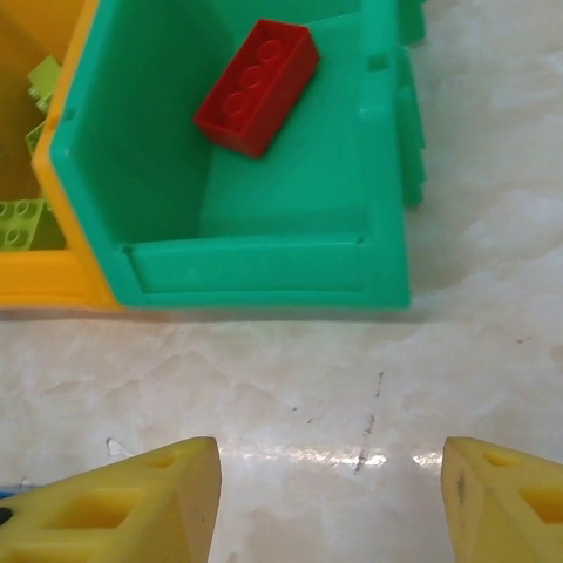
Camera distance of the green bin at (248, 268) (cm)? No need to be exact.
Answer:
17 cm.
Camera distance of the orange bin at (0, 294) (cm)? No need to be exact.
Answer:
21 cm.
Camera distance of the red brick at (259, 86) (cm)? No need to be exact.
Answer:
22 cm.
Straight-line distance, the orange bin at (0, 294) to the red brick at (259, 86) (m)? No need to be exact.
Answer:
0.16 m.
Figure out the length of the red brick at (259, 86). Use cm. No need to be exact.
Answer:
7 cm.
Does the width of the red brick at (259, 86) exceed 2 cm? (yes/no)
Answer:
Yes.
